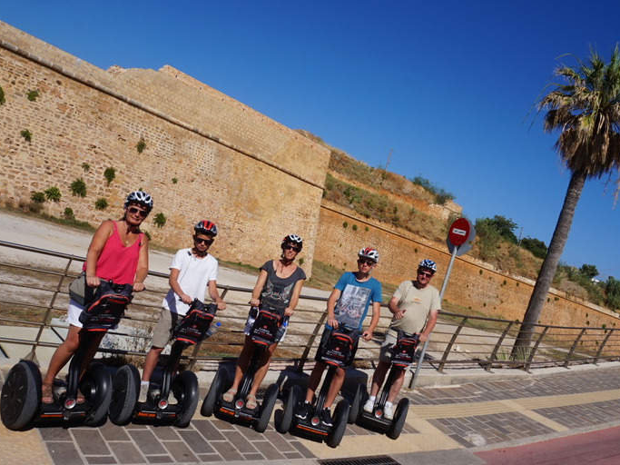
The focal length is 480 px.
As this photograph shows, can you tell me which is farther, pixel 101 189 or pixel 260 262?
pixel 260 262

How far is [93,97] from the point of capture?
17.1 metres

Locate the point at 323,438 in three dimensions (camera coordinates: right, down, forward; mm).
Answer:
(134, 2006, 4725)

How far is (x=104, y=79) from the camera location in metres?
17.4

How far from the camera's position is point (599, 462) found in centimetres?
602

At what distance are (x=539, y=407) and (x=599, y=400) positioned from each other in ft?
7.96

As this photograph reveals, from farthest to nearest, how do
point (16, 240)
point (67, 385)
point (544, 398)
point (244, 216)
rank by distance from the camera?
1. point (244, 216)
2. point (16, 240)
3. point (544, 398)
4. point (67, 385)

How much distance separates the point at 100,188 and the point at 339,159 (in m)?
25.0

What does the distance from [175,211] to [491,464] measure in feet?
54.2

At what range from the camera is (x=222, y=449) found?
409cm

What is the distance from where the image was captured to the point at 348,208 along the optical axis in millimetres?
29035

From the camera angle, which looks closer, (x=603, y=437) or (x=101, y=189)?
(x=603, y=437)

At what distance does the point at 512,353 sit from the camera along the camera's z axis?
10.1 meters

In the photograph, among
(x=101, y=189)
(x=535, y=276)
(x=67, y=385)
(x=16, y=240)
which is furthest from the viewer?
(x=535, y=276)

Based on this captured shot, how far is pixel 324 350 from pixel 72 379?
7.47 ft

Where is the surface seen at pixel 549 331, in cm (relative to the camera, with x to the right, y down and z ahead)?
(1574, 647, 3148)

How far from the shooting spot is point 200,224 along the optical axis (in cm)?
440

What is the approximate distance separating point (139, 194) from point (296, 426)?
258 cm

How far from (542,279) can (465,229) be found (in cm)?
591

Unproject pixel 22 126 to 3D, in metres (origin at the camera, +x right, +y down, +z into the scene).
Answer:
(-9.23, -3.39, 15.75)

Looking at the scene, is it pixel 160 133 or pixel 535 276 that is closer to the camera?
pixel 160 133

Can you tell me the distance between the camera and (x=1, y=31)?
15021mm

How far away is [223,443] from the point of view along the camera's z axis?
4189 millimetres
